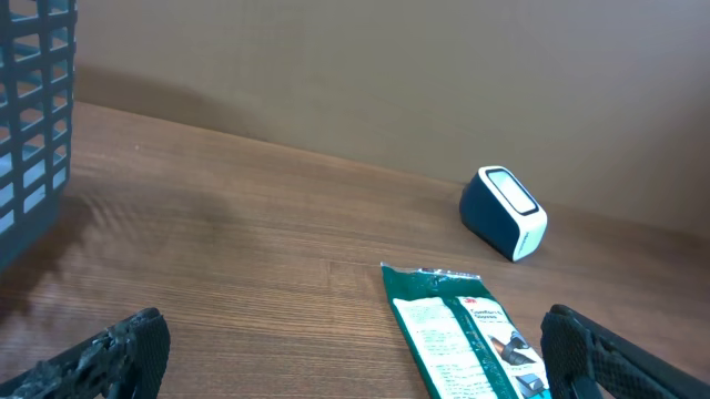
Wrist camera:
Question: Give the lateral move that would center the gripper on the long green packet near [466, 331]. Answer in centimetres.
Answer: 10.2 to the right

Question: Would the hand remain short of the long green packet near [466, 331] following a 30 cm forward move along its axis?
Answer: No

Question: Is moving up or moving down in the wrist cam view what aims the gripper at the long green packet near [466, 331]?
Answer: down

